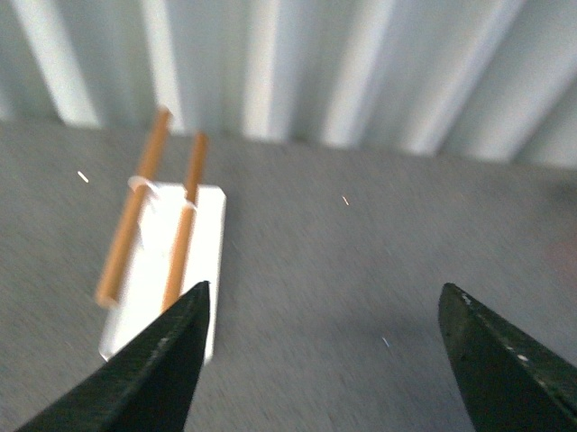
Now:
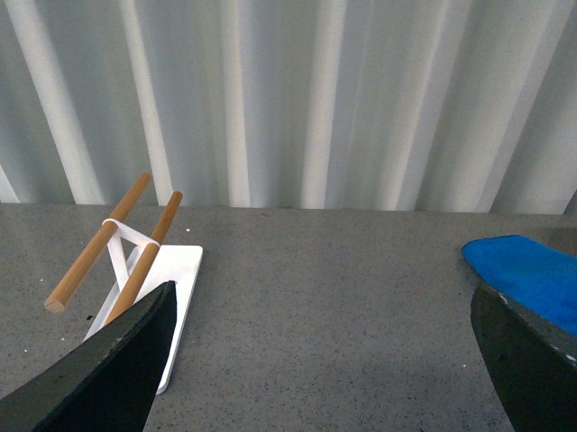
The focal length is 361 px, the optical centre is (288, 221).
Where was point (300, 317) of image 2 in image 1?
[333, 277]
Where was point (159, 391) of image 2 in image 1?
[205, 363]
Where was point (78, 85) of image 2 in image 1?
out of view
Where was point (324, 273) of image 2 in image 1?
[352, 226]
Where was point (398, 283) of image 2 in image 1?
[426, 242]
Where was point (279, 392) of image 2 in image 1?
[321, 359]
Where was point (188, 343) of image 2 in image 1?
[225, 305]
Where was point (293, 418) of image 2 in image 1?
[337, 386]
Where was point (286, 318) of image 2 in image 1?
[319, 277]
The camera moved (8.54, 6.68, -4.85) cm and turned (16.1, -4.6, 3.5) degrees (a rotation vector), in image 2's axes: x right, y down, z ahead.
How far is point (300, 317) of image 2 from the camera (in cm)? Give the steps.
Same point in image 1: (333, 277)
Lens distortion: small
Without the rotation = (333, 277) rotated by (-16.1, 4.6, -3.5) degrees = (375, 386)
Shift in x = 375 - 300 = 75 px
Pixels from centre = 375 - 288 = 87 px
Depth = (focal length × move right - pixels from centre × move ahead) / shift = (361 × 8.54 - 87 × (-4.85)) / 75 = (3082.94 - (-421.95)) / 75 = 3504.89 / 75 = 46.7 cm
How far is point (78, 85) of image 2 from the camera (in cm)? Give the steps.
Same point in image 1: out of view, so can't triangulate
Depth ≈ 57.6 cm
